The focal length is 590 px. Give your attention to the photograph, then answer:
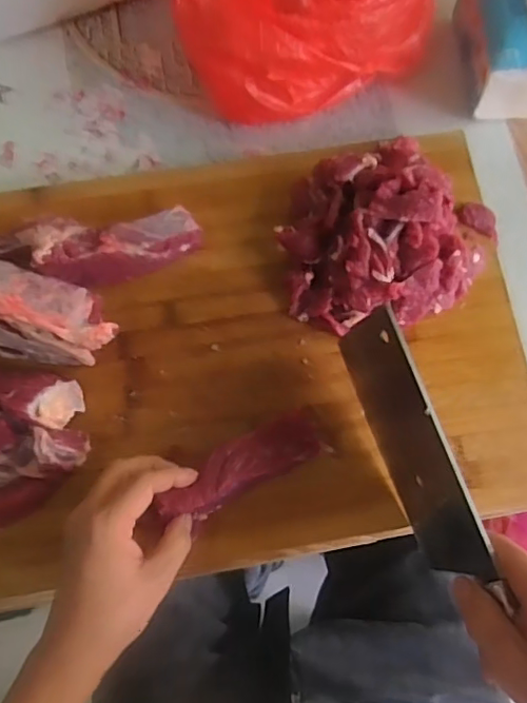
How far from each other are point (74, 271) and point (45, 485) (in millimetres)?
172

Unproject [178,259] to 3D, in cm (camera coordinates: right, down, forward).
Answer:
(-7.2, -7.7, 51.2)

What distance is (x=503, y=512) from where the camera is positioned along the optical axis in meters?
0.45

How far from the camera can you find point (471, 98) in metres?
0.58

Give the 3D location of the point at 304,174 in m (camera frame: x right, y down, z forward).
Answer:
(0.035, -0.152, 0.526)

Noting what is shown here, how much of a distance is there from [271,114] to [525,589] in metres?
0.45

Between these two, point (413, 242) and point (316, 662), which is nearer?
point (413, 242)

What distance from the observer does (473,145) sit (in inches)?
24.30

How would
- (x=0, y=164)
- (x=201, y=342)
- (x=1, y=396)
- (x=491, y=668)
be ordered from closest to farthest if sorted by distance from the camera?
(x=491, y=668) < (x=1, y=396) < (x=201, y=342) < (x=0, y=164)

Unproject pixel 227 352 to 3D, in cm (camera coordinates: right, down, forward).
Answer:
(-3.1, 0.2, 49.5)

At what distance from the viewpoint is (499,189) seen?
0.59 m

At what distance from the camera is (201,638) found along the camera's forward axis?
0.54 m

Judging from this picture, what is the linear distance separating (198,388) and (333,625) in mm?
265

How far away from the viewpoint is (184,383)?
485 millimetres

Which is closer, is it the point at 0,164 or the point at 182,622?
the point at 182,622

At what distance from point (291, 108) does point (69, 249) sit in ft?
0.81

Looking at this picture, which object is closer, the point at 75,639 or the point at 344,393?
the point at 75,639

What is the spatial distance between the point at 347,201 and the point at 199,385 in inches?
7.60

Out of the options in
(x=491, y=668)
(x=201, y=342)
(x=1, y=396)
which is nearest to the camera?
(x=491, y=668)

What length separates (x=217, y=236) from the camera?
1.723 feet

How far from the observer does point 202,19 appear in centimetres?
52.6

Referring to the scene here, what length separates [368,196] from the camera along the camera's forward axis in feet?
1.58

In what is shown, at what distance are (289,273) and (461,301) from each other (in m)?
0.15
